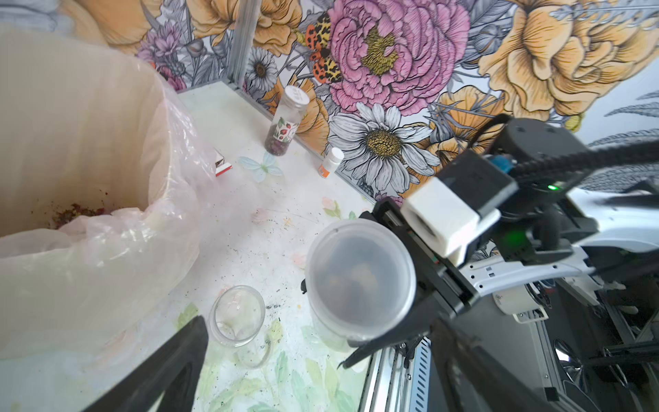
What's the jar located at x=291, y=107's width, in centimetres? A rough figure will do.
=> 6 centimetres wide.
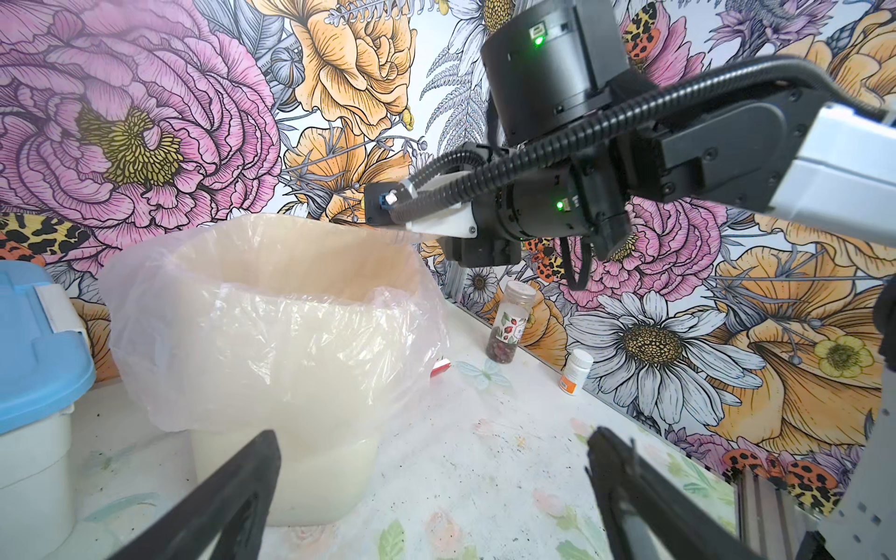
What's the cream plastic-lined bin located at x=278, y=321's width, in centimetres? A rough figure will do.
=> 24 centimetres wide.
